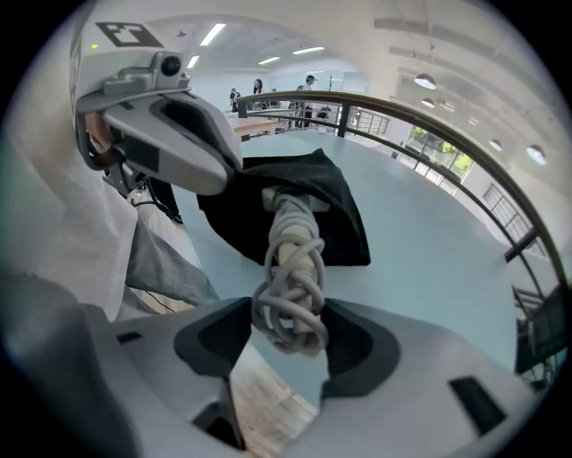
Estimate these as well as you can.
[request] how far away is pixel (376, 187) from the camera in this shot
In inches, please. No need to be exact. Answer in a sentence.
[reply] Measured from the camera, pixel (376, 187) is 13 inches away.
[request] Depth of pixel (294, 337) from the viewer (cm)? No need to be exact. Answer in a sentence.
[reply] Pixel (294, 337) lies at roughly 8 centimeters from the camera.
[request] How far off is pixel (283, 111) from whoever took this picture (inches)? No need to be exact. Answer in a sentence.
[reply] The distance between the lens and pixel (283, 111) is 74 inches.
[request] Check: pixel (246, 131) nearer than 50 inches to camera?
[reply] Yes.
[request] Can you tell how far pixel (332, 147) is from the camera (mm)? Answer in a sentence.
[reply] The camera sees pixel (332, 147) at a depth of 522 millimeters.
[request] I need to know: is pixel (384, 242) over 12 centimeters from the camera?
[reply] Yes.
